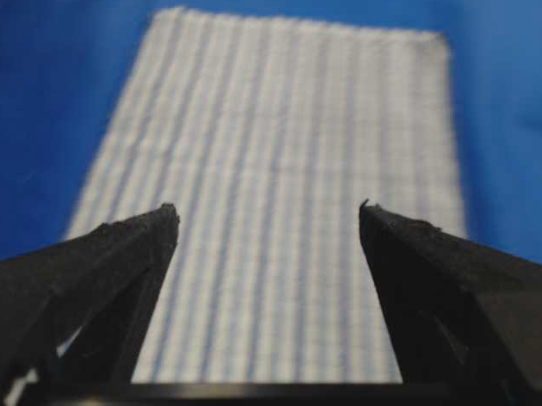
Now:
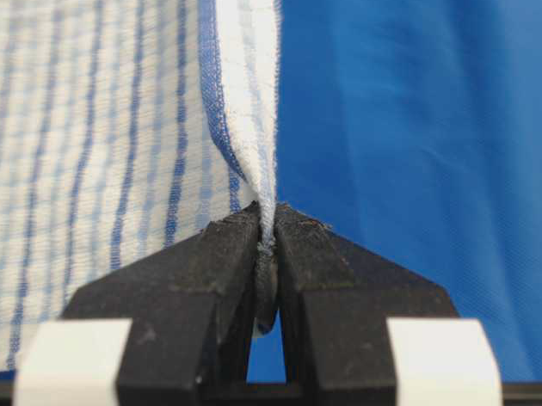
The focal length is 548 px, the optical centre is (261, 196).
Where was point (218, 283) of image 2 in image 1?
on the gripper
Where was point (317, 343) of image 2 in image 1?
on the gripper
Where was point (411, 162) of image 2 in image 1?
hidden
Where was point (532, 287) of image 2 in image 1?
out of view
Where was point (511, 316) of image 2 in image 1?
out of view
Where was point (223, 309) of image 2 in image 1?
on the gripper
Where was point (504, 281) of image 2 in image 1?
out of view
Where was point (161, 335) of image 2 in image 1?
on the gripper
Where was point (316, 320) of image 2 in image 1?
on the gripper
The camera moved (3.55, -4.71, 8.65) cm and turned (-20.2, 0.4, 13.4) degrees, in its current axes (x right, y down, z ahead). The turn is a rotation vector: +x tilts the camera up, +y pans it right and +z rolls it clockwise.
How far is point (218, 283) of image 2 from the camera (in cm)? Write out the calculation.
In image 1: it moves with the camera, so can't triangulate
Estimated depth ≈ 8.8 cm
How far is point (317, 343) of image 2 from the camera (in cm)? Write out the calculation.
In image 1: it moves with the camera, so can't triangulate
Estimated depth ≈ 7.3 cm
